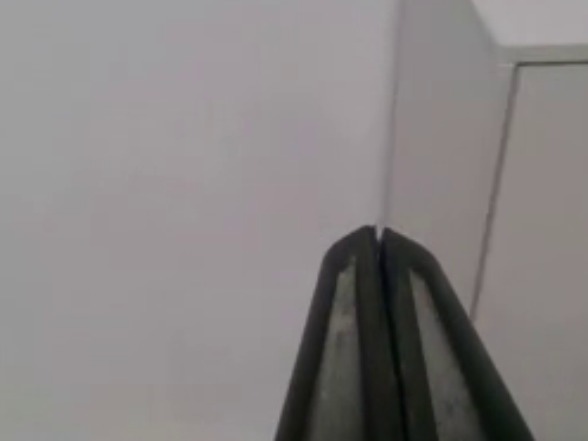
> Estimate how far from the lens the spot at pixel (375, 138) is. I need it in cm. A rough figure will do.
70cm
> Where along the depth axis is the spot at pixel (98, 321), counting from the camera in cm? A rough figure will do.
81cm
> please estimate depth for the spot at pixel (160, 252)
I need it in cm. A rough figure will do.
76cm
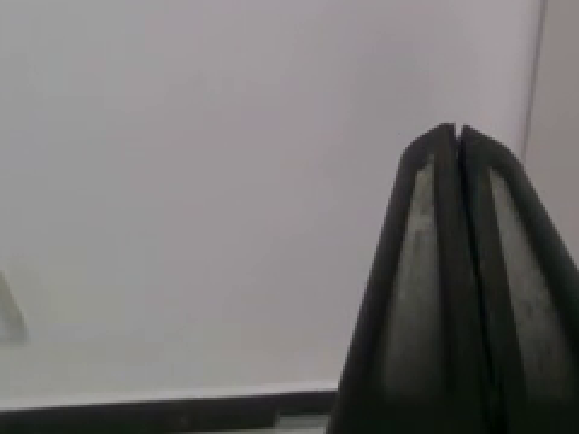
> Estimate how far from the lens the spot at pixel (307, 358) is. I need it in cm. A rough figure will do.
91cm
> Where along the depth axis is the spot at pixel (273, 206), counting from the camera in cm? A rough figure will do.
75cm
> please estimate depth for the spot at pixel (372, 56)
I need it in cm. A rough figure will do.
63cm
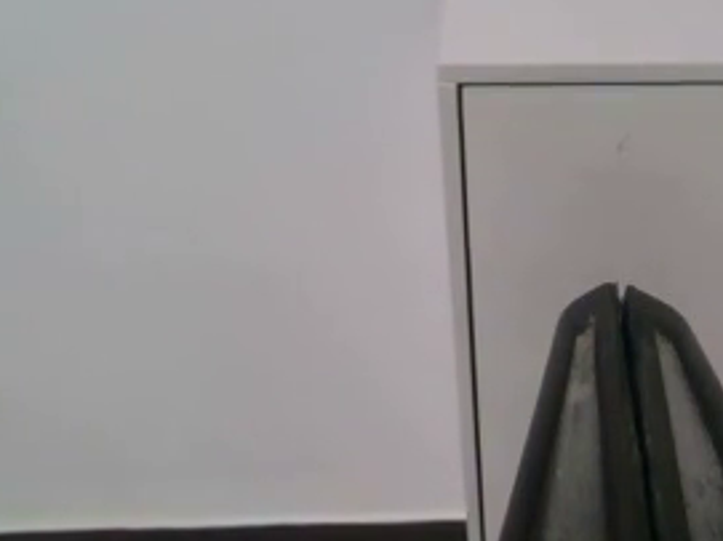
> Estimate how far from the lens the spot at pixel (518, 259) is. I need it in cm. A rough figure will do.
46cm
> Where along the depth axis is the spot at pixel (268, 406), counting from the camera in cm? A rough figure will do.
92cm
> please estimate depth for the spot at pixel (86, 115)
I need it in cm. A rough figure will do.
76cm
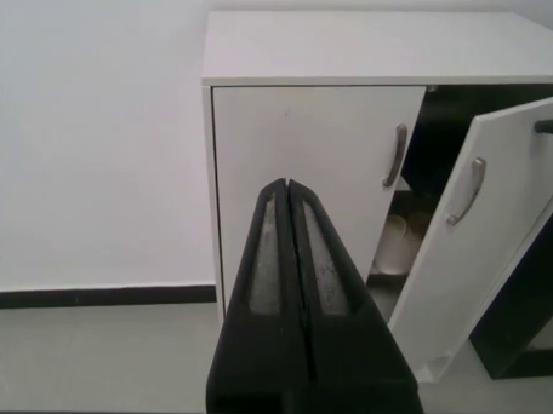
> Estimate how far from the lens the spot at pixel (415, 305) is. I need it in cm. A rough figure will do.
60cm
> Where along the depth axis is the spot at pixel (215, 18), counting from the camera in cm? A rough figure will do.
56cm
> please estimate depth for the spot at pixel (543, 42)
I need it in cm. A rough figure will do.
53cm
